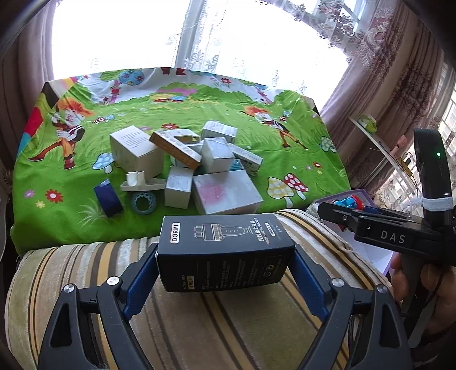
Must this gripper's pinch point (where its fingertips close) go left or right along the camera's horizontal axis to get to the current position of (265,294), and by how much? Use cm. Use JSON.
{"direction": "right", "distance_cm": 3.4}

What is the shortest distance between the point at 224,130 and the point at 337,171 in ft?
1.170

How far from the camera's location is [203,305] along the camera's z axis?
0.115 m

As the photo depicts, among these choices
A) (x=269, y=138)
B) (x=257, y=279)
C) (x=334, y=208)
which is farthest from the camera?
(x=269, y=138)

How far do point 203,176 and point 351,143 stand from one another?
1581 millimetres

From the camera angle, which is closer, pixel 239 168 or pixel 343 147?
pixel 239 168

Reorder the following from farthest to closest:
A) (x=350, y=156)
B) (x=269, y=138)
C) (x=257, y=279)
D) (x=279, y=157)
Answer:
(x=350, y=156)
(x=269, y=138)
(x=279, y=157)
(x=257, y=279)

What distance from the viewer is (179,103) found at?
471 mm

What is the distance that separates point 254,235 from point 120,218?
0.632ft

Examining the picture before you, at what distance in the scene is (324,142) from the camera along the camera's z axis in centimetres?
50.1

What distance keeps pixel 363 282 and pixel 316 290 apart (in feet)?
0.444

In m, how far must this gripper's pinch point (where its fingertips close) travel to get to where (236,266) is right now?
0.034

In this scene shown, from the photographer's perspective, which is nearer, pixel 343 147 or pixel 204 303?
pixel 204 303

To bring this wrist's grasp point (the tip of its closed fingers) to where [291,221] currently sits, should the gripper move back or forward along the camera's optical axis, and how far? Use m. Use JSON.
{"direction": "forward", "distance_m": 0.096}

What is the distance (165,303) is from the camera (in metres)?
0.111

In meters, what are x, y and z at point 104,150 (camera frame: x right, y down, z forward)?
(-0.236, -0.091, 0.278)

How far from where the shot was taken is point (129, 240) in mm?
177

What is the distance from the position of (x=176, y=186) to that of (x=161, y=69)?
57.8 centimetres

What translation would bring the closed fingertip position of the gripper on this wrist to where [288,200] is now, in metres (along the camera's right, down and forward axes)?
(0.120, -0.027, 0.187)

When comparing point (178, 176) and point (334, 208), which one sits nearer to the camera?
point (334, 208)

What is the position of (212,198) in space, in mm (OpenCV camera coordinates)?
(-16, 2, 234)

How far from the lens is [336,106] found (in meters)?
0.828

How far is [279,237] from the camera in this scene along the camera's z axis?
0.107 meters

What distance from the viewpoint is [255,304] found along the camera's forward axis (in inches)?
4.70

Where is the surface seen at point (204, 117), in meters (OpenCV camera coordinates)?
(-0.054, -0.214, 0.439)

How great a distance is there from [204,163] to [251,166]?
9.9 cm

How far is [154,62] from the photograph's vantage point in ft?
1.787
